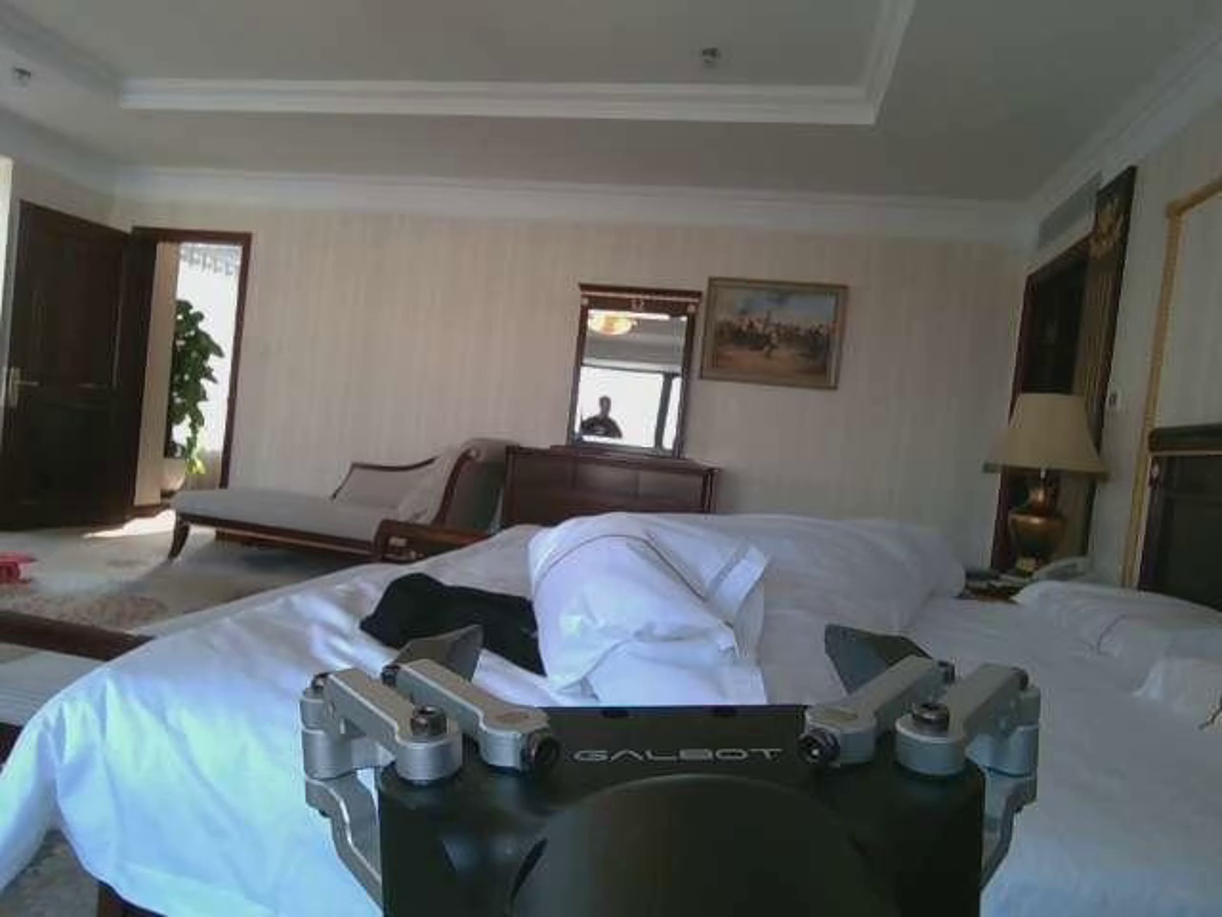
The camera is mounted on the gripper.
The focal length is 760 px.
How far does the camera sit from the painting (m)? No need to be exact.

4.3 metres

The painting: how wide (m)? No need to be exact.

0.8 metres

